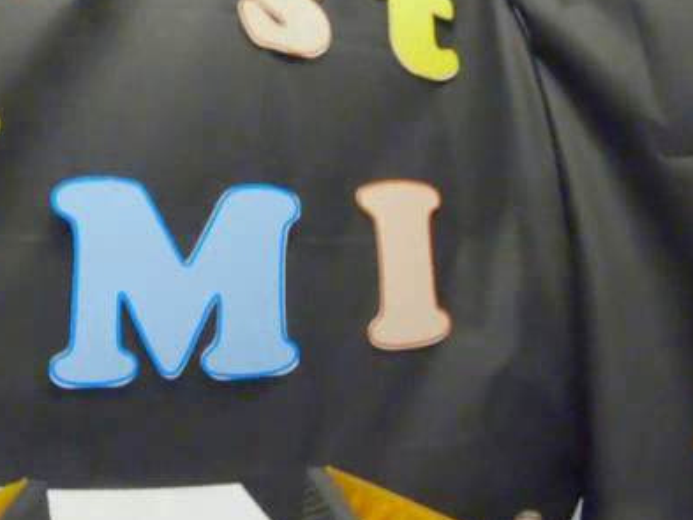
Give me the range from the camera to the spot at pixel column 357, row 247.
38 in

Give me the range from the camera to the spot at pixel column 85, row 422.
27 in

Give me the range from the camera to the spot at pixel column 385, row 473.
36 in

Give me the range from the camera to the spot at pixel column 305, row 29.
39 in

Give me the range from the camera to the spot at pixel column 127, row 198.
29 in

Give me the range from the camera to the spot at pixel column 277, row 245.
34 in

